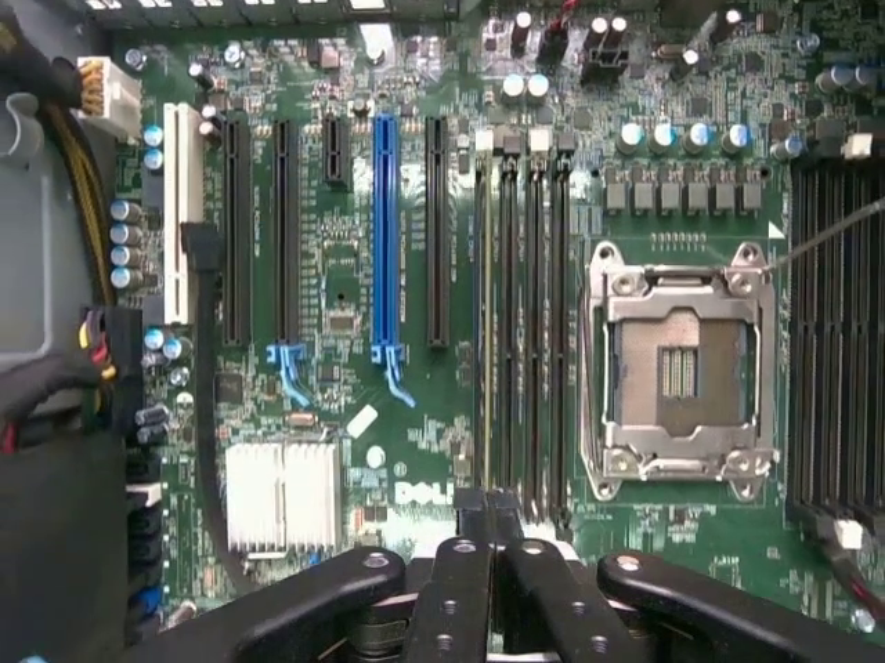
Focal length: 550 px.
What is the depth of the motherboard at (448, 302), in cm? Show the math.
True span ≈ 27.5 cm
Opposite edges: (122, 293), (789, 313)
Span in the image = √((789 − 122)² + (313 − 293)²) = 667 px
Depth = focal length × true span ÷ span in the image = 550 × 27.5 ÷ 667 = 22.7 cm
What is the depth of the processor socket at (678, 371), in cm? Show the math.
True span ≈ 8.4 cm
Opposite edges: (678, 265), (678, 479)
Span in the image = 479 − 265 = 214 px
Depth = focal length × true span ÷ span in the image = 550 × 8.4 ÷ 214 = 21.6 cm
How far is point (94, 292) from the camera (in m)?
0.23
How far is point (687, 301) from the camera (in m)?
0.21
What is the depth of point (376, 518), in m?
0.23
